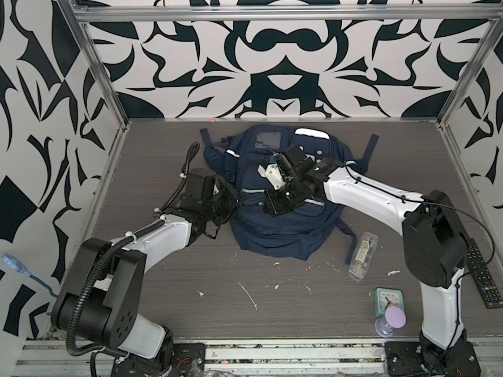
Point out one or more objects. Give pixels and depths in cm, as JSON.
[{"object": "small green square clock", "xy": [385, 297], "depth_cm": 82.7}]
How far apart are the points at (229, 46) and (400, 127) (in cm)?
68.3
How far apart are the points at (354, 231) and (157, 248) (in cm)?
58.3
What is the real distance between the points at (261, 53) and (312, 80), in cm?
20.6
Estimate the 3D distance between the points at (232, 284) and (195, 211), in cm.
26.9
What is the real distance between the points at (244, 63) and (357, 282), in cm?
73.9
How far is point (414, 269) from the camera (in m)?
0.56
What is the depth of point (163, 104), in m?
1.24
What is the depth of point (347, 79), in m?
1.18
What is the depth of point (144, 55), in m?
1.08
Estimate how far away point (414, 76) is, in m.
1.16
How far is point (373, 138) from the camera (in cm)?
119.2
